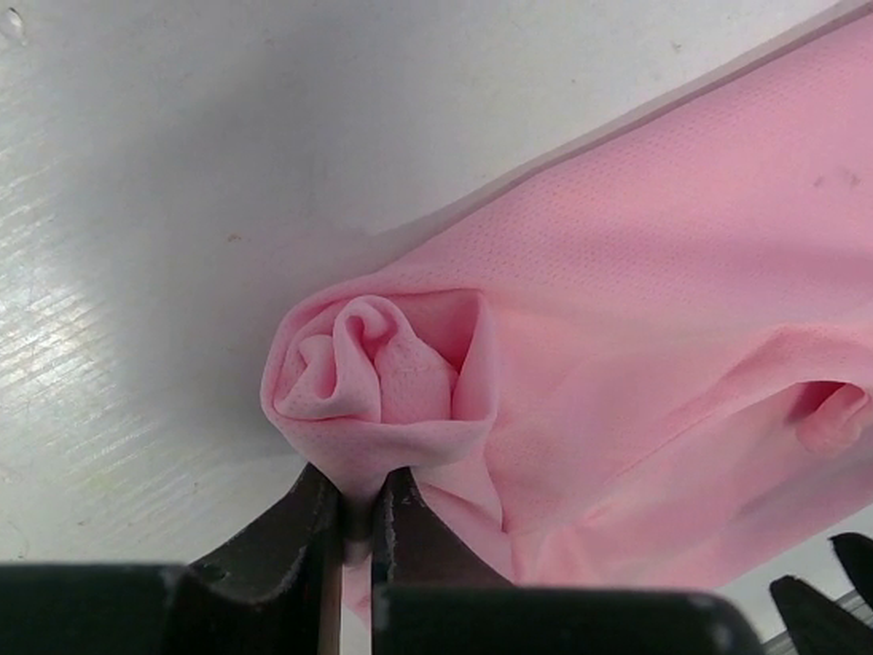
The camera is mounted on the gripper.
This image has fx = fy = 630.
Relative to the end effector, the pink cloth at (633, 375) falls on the right.
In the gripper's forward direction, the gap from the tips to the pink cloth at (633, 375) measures 31 millimetres.
